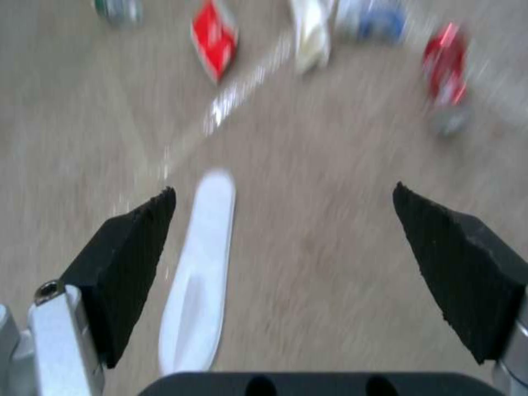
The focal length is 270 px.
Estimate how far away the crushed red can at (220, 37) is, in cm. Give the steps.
Actual size ≈ 10.0 cm
Endpoints: (195, 48), (237, 31)
Apparent size = √((237 − 195)² + (48 − 31)²) = 45 px
Depth = focal length × actual size ÷ apparent size = 270 × 10.0 ÷ 45 = 60.0 cm
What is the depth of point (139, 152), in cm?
59.6
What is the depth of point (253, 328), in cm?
40.2
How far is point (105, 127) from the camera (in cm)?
66.3
